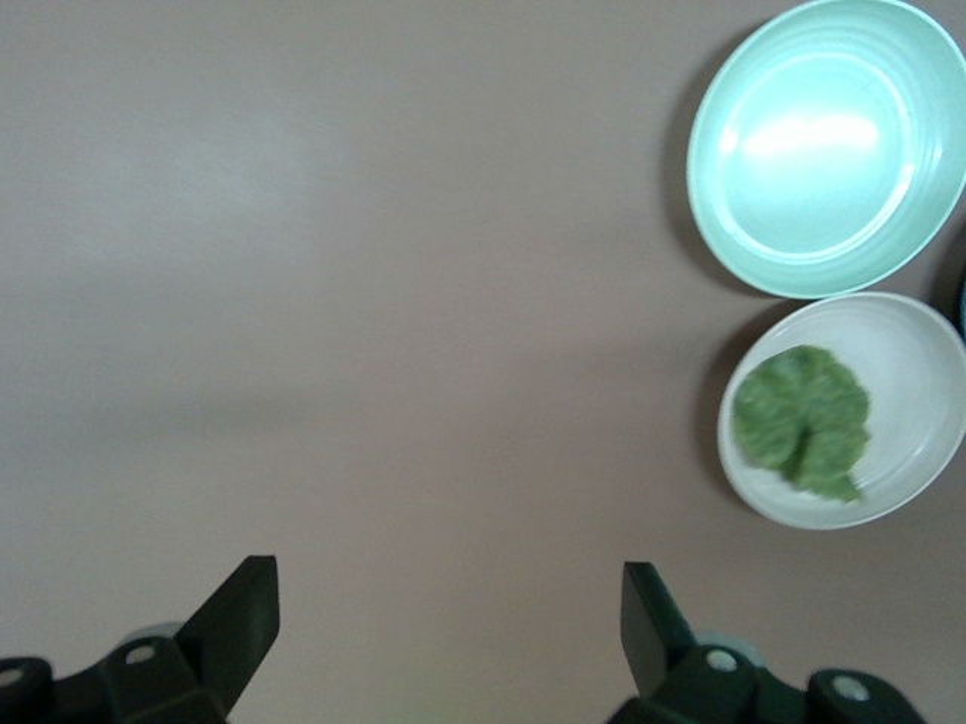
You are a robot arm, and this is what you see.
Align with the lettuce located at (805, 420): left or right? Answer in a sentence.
To reach the lettuce located at (805, 420), the hand has to go right.
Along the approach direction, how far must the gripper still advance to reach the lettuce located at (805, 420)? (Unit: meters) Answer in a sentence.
Depth-wise, along the approach, the lettuce located at (805, 420) lies in front of the fingers by 0.304 meters.
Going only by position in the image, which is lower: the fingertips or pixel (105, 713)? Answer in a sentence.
In the image, pixel (105, 713) appears lower than the fingertips.
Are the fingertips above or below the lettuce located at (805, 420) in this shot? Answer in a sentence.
The fingertips appear below the lettuce located at (805, 420) in the shot.
